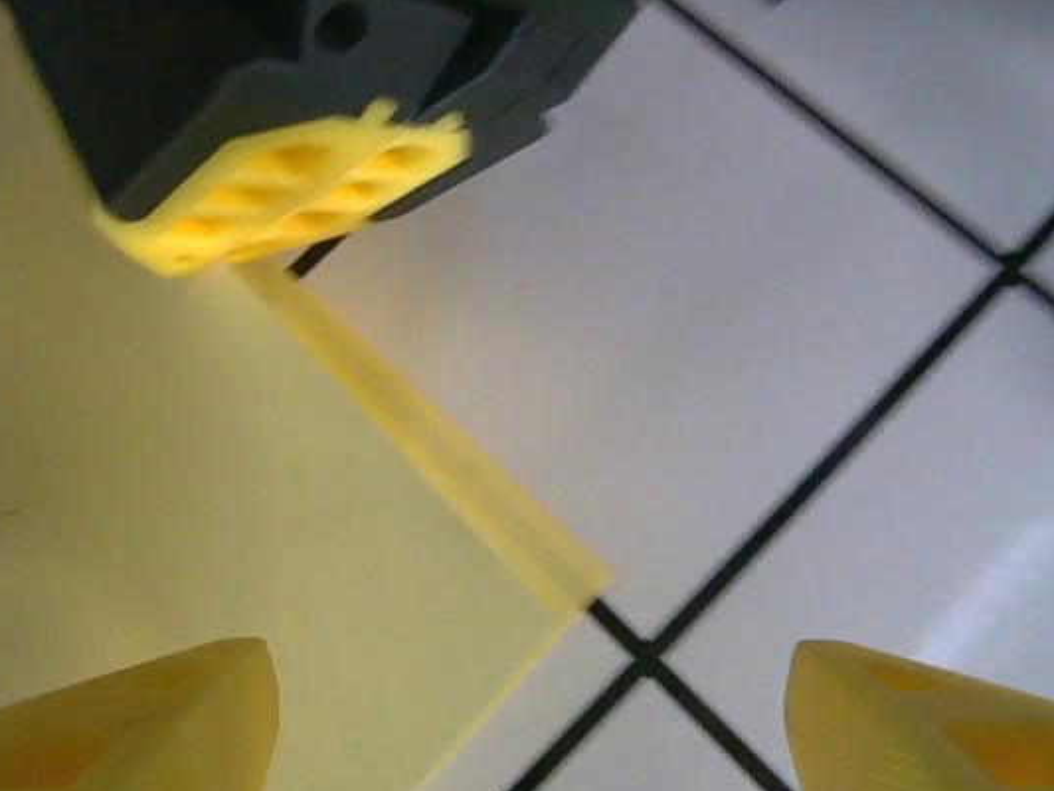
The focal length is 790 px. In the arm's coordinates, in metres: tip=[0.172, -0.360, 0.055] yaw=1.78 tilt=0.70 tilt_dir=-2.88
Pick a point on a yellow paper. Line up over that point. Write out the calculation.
Yellow paper: pixel (139, 469)
Where the gripper would land: (537, 647)
Offset right in the image ≈ -0.077 m
Offset up in the image ≈ 0.032 m
Image right, in the arm's axes = (cos(yaw), sin(yaw)) = (cos(1.78), sin(1.78)) = (-0.208, 0.978)
Image up, in the arm's axes = (-sin(yaw), cos(yaw)) = (-0.978, -0.208)
Move = offset right × image right + offset up × image up = -0.077 × (-0.208, 0.978) + 0.032 × (-0.978, -0.208) = (-0.015, -0.082) m
Target = tip + move = (0.172, -0.360) + (-0.015, -0.082) = (0.157, -0.442) m
Length of the move = √((-0.015)² + (-0.082)²) = 0.083 m
Lined up already (within 0.02 m)? 0.083 ≥ 0.02, so no
